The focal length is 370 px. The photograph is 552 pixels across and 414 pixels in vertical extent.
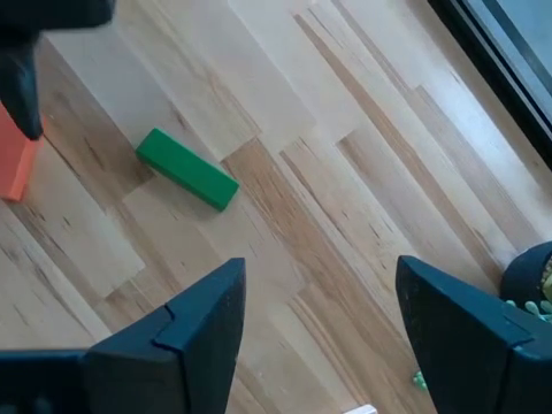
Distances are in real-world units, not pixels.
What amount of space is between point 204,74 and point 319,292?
0.657 feet

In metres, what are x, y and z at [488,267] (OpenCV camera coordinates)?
(0.202, 0.058, 0.347)

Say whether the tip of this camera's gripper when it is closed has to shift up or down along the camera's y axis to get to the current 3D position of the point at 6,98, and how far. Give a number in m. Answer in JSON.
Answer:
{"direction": "up", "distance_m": 0.075}

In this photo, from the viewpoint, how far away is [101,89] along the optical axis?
28.5 centimetres

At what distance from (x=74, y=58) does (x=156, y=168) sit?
4.07 inches

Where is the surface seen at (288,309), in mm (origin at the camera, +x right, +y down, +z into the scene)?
(10, 81, 294)

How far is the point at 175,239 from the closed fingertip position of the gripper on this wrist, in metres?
0.19

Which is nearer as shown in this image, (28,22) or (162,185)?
(28,22)

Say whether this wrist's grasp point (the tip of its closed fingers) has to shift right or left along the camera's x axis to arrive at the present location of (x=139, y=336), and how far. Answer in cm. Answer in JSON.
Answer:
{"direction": "left", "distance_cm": 3.8}

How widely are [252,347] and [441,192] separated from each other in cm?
22.0

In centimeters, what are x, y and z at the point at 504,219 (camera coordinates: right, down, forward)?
(22.7, 1.2, 36.1)

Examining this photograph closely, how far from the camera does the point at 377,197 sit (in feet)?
1.08

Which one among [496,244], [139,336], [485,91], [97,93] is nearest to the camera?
[139,336]

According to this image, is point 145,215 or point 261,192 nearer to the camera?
point 145,215

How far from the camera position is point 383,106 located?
0.35 metres

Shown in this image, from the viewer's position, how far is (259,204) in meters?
0.30

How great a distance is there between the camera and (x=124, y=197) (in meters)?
0.28

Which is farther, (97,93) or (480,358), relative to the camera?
(97,93)

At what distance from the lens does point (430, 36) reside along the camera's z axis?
37.4 cm

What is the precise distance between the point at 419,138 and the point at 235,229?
0.20 meters

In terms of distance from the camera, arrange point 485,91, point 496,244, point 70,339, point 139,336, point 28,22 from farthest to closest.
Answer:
point 485,91 → point 496,244 → point 70,339 → point 28,22 → point 139,336

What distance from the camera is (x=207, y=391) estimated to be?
73 millimetres

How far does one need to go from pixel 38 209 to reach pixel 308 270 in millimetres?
200

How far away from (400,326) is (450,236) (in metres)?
0.10

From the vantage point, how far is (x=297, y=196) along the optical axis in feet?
1.02

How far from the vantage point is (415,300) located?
0.297 ft

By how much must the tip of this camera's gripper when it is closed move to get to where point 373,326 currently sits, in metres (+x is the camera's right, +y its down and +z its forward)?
(0.066, 0.081, 0.201)
